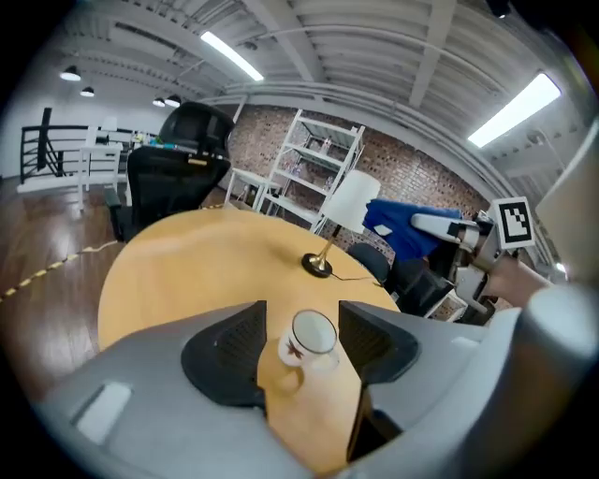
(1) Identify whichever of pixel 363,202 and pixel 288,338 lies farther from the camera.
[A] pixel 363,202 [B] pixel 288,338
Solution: A
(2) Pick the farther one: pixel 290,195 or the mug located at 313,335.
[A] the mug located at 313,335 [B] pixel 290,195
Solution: B
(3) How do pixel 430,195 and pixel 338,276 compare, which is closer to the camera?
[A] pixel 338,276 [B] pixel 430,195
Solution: A
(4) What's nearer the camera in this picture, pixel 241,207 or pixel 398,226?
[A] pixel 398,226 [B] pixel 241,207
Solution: A
